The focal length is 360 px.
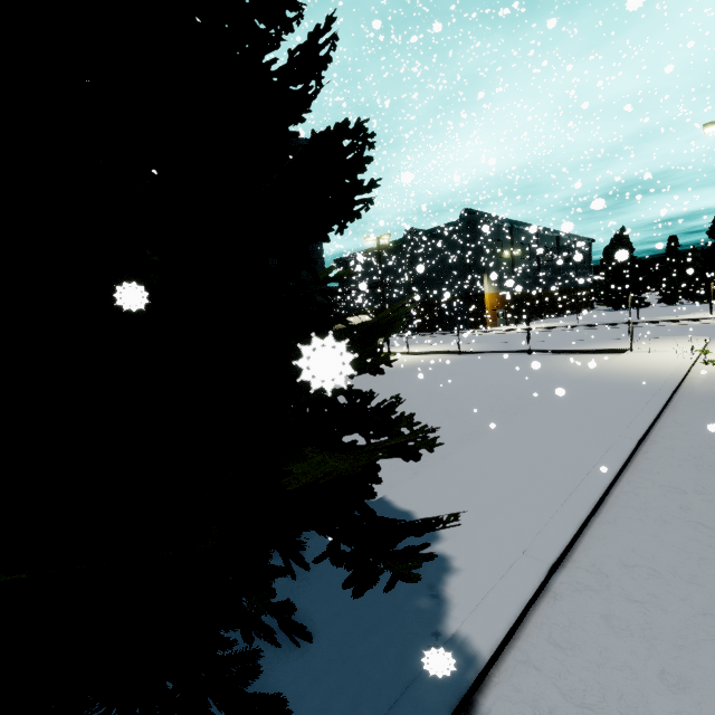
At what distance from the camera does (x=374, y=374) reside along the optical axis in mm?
5020

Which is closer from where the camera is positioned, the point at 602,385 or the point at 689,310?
the point at 602,385

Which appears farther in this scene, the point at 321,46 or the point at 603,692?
the point at 321,46

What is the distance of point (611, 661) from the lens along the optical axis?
323 centimetres

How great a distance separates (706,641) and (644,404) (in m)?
8.16

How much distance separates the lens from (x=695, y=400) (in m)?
10.2

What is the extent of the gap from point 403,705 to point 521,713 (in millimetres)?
964

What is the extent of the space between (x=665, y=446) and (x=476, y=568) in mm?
5954

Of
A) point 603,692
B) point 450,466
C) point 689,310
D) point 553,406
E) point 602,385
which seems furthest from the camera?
point 689,310

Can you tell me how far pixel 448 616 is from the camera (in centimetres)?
374

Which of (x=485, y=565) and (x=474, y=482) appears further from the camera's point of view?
(x=474, y=482)

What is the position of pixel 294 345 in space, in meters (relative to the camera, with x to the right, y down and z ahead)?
(-0.68, -0.13, 3.84)

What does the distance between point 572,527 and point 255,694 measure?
4397 mm

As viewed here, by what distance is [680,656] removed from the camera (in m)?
3.22

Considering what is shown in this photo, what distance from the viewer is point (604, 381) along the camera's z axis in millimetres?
12992

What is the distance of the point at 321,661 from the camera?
3379 mm

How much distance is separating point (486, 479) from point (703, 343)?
65.2 feet

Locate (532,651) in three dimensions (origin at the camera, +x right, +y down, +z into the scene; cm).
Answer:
(167, 281, 341)

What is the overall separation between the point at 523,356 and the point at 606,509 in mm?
17787

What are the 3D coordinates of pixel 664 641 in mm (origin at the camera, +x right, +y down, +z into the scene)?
(2892, 2681, 3371)

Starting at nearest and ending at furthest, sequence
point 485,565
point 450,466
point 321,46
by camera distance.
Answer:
1. point 321,46
2. point 485,565
3. point 450,466

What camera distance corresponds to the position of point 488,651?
129 inches

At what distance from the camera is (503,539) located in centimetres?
488
